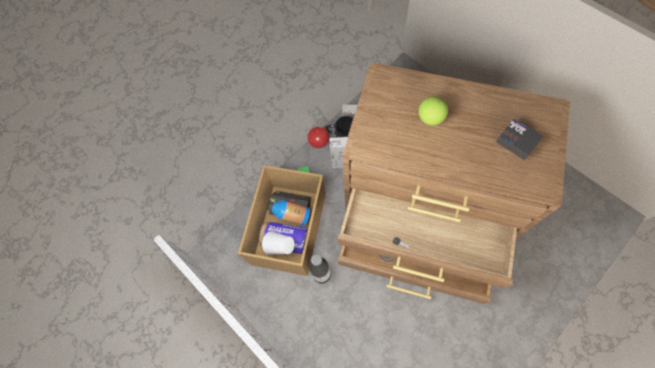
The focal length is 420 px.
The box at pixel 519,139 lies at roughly 1.0 m from the camera.
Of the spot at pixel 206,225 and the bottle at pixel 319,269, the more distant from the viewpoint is the spot at pixel 206,225.
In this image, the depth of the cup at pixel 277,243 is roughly 1.3 m.
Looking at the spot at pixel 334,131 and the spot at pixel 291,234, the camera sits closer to the spot at pixel 291,234.
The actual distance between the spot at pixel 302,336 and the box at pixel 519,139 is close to 0.9 m.
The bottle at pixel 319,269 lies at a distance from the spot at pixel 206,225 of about 1.1 m.
